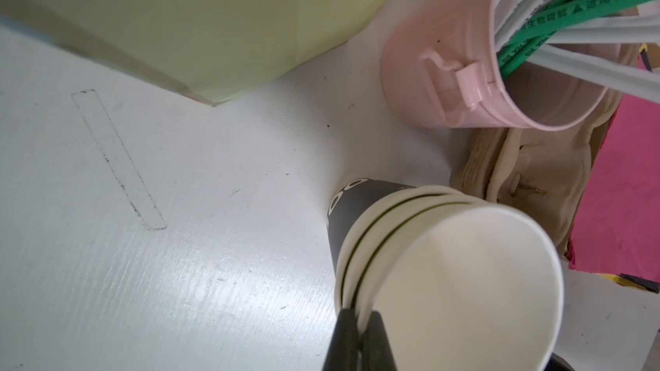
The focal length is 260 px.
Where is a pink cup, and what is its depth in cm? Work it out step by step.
Position in the image: (444, 87)
Edges: (430, 3), (519, 127)
Apparent size = √((519 − 430)² + (127 − 3)²) = 153 px
Physical size ≈ 8.5 cm
Depth = focal length × physical size ÷ apparent size = 260 × 8.5 ÷ 153 = 14.4 cm
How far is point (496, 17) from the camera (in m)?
0.12
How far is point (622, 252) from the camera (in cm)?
29.8
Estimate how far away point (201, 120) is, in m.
0.18
